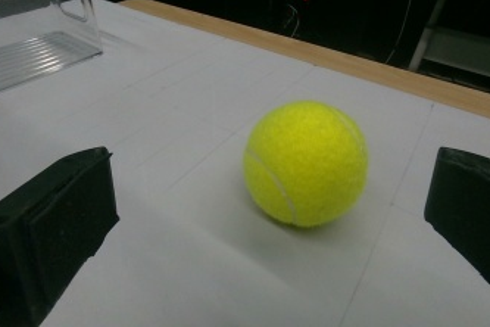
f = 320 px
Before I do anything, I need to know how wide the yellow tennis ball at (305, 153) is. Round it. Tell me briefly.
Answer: The physical width of the yellow tennis ball at (305, 153) comes out to 6 cm.
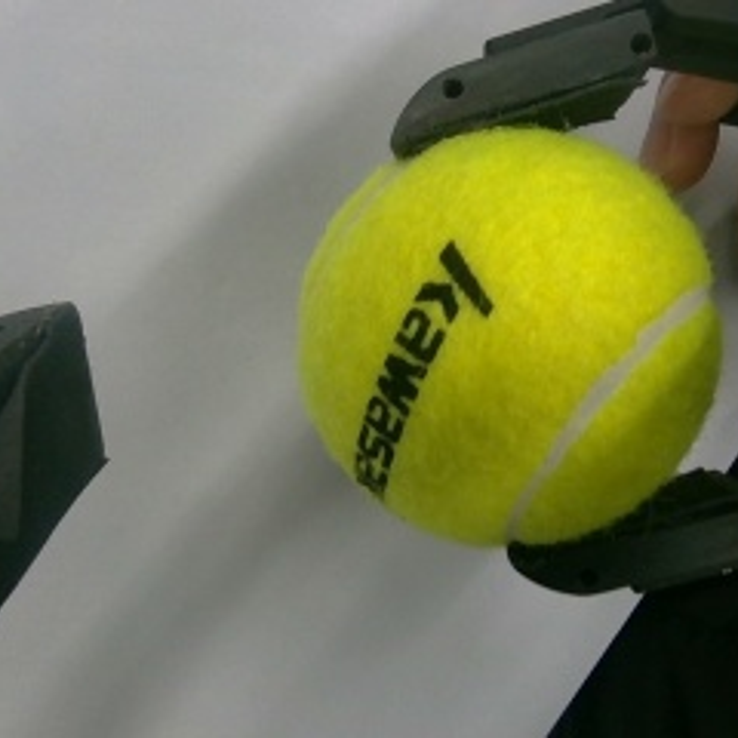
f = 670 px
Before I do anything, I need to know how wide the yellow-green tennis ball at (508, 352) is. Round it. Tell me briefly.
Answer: The physical width of the yellow-green tennis ball at (508, 352) comes out to 6 cm.
